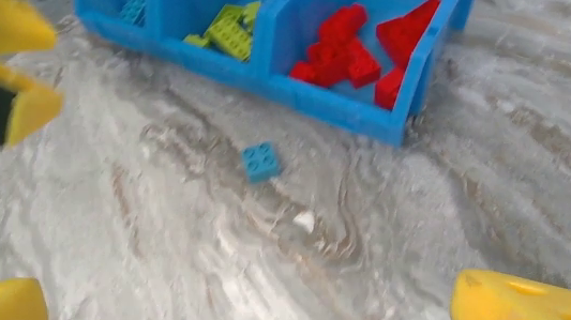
- range to the red lego brick at 388,86 from gripper tips (cm): 36.6
